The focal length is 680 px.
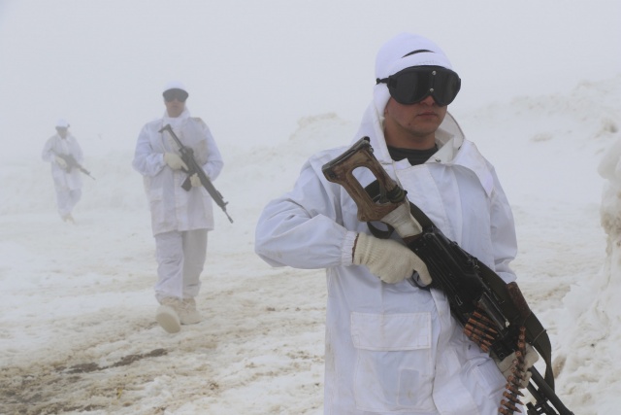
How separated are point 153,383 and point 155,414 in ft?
1.55

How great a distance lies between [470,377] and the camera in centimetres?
184

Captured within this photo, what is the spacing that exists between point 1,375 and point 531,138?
40.1 feet

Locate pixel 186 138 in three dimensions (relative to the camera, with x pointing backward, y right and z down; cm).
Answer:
(-569, -103, -57)

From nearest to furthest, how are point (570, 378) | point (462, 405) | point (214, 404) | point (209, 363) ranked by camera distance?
point (462, 405) < point (570, 378) < point (214, 404) < point (209, 363)

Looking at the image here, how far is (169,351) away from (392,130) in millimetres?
3217

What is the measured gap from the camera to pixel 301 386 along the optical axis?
12.5ft

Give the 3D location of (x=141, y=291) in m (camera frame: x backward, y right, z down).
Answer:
(-6.97, -1.72, 0.85)

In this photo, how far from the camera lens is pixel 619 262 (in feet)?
10.6

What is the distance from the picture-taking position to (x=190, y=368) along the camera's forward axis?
428 centimetres

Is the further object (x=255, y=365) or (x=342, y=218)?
(x=255, y=365)

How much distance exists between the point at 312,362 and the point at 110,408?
123 cm

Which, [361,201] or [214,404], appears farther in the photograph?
[214,404]

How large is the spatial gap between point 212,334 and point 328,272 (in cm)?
322

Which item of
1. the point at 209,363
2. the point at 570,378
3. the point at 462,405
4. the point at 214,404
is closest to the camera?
the point at 462,405

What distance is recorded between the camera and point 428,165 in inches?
75.4

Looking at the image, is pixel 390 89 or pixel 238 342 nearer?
pixel 390 89

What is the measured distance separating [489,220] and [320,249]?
1.76ft

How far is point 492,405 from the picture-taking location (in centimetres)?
181

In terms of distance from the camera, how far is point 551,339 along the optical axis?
3.88 meters

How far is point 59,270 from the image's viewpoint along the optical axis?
8305 millimetres

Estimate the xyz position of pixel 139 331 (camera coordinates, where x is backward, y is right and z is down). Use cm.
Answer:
(-530, -133, 96)

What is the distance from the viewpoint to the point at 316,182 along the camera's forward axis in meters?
1.92
